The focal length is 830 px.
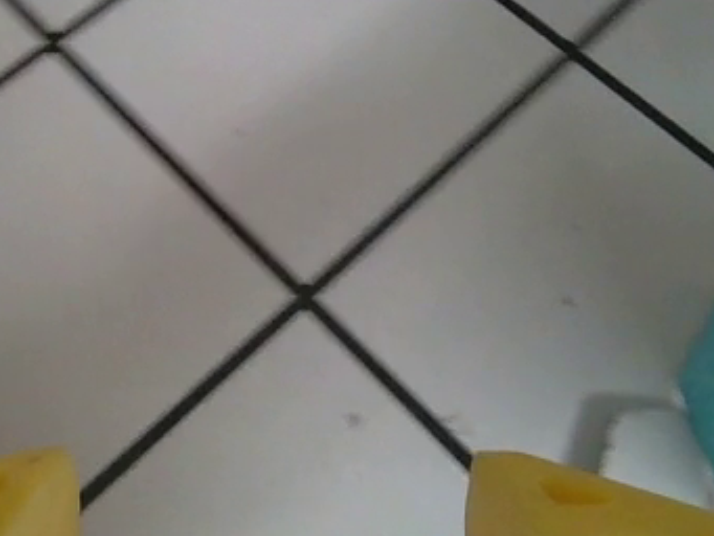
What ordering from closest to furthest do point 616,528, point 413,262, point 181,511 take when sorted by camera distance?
point 616,528 → point 181,511 → point 413,262

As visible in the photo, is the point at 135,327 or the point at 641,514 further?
the point at 135,327

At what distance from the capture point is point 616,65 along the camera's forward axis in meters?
0.225

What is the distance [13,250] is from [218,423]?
66mm

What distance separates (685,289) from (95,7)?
6.66 inches

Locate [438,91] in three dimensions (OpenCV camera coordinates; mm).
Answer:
(21, -47, 219)

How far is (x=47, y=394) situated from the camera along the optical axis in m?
0.185

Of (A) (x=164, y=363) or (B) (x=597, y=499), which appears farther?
(A) (x=164, y=363)

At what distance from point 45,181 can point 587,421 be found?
5.55 inches

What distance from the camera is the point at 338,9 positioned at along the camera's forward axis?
0.739 ft

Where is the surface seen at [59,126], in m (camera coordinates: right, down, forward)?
(-0.078, -0.037, 0.207)

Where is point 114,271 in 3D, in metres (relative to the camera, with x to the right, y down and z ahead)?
(-0.059, 0.001, 0.196)

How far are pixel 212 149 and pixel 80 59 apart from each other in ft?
0.152

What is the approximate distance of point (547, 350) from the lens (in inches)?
7.80

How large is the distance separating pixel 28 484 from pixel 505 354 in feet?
0.441

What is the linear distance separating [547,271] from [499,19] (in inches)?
2.86

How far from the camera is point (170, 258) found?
19.8cm

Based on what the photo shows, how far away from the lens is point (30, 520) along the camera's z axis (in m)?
0.075

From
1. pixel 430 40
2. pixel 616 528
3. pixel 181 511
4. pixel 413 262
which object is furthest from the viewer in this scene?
pixel 430 40

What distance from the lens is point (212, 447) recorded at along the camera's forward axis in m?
0.184

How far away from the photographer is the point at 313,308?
197mm

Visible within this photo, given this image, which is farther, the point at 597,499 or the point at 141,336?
the point at 141,336

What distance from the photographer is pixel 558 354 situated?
0.649 feet
